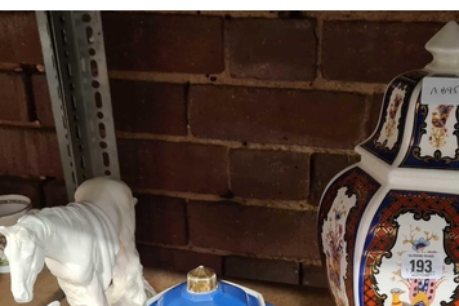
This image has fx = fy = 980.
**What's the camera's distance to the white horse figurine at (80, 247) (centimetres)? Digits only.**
88

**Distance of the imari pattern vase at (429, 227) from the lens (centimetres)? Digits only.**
84

